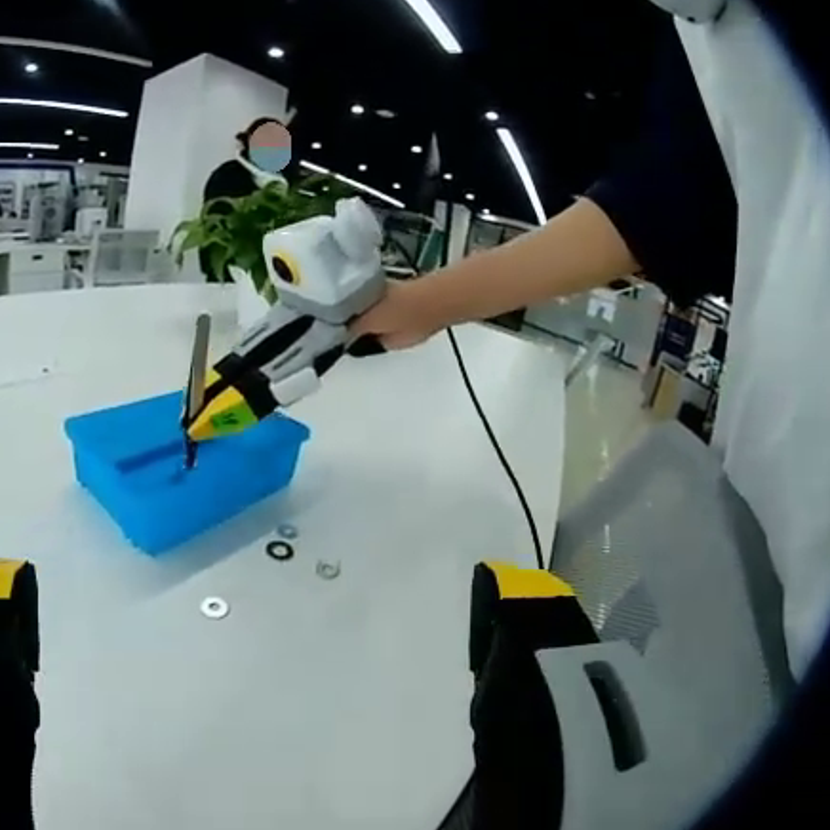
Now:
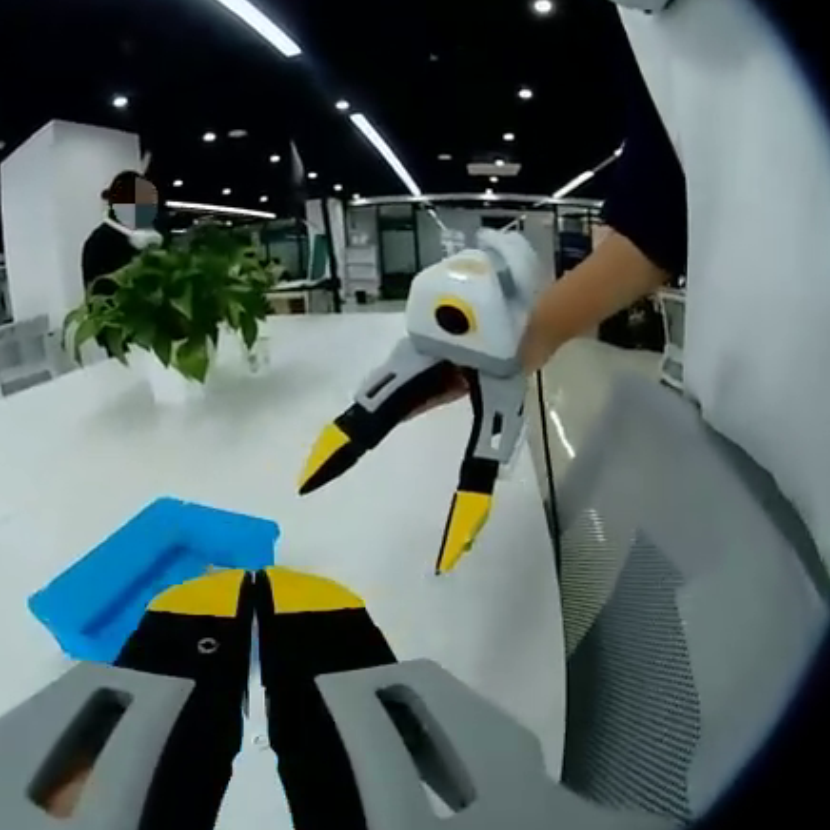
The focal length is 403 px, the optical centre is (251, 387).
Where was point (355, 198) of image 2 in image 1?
[484, 213]
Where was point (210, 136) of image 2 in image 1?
[358, 108]
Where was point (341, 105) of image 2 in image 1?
[490, 116]
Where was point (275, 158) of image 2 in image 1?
[416, 149]
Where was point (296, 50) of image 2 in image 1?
[457, 49]
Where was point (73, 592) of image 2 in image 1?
[111, 430]
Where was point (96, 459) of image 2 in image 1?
[167, 352]
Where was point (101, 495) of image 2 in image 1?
[162, 379]
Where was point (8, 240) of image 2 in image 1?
[136, 156]
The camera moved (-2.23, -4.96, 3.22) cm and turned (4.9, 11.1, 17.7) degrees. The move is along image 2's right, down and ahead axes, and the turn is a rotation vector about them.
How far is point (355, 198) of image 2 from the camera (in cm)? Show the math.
In image 1: (484, 213)
Lens distortion: too large to triangulate
Estimated depth ≈ 530.7 cm
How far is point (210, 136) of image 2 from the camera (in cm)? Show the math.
In image 1: (358, 108)
Lens distortion: too large to triangulate
Estimated depth ≈ 388.6 cm
